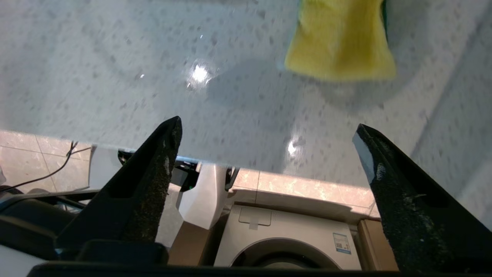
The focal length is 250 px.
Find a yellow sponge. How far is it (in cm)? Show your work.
Pixel: (339, 42)
Endpoints: (291, 40), (387, 40)
Apparent size = 387 - 291 = 96 px
Physical size ≈ 4.4 cm
Depth = focal length · physical size / apparent size = 250 · 4.4 / 96 = 11.5 cm
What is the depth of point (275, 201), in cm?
135.0
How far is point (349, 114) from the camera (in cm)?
15.0
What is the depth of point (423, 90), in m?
0.137
